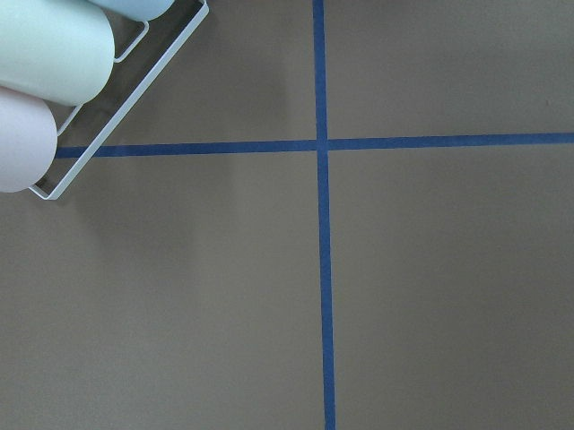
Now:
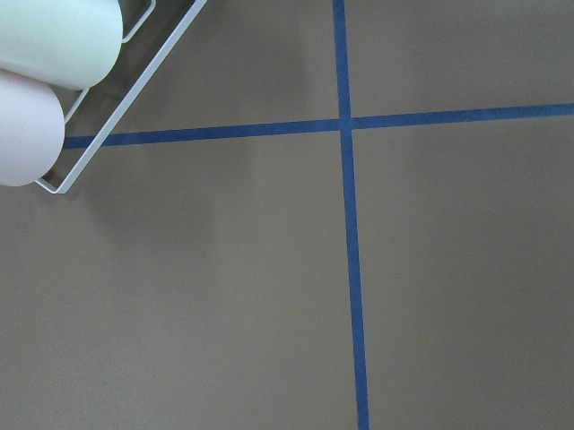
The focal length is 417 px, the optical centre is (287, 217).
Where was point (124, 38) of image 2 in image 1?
[117, 58]
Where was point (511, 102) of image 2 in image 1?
[477, 130]
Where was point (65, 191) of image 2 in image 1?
[56, 197]
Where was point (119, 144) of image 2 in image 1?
[110, 156]
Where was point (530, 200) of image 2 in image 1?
[493, 222]
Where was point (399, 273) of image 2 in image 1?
[368, 287]
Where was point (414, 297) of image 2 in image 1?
[382, 310]
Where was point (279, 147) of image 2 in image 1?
[259, 164]
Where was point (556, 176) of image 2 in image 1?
[518, 200]
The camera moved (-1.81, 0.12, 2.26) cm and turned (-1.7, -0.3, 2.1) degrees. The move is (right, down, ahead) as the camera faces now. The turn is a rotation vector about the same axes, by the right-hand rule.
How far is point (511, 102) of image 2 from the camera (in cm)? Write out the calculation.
Same point in image 1: (477, 130)
Lens distortion: small
With the camera's turn undone = (477, 130) rotated by (1.7, 0.3, -2.1) degrees = (477, 110)
Parallax in x = 477 - 511 = -34 px
Pixels from centre = 477 - 287 = 190 px
Depth = (focal length * move right - pixels from centre * move ahead) / parallax = (417 * (-1.81) - 190 * 2.26) / (-34) = (-754.77 - 429.4) / (-34) = -1184.17 / (-34) = 34.8 cm
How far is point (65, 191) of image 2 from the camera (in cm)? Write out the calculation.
Same point in image 1: (56, 197)
Lens distortion: small
With the camera's turn undone = (56, 197) rotated by (1.7, 0.3, -2.1) degrees = (58, 193)
Parallax in x = 58 - 65 = -7 px, too small to triangulate
Depth by eye ≈ 35.7 cm
